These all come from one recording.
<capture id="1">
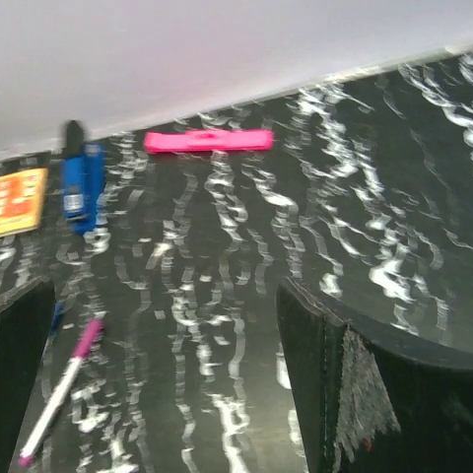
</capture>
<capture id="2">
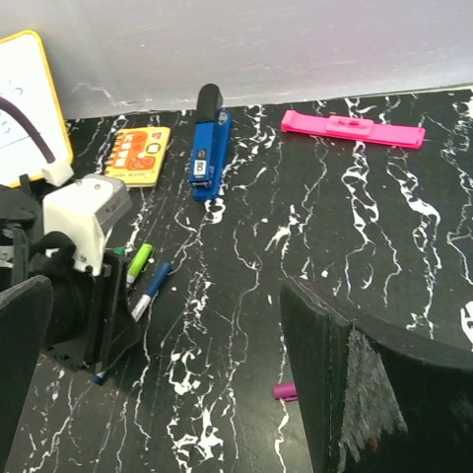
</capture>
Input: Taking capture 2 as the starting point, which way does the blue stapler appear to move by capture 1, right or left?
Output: left
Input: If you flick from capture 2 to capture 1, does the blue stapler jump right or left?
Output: left
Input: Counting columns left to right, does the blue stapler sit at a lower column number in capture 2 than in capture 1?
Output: no
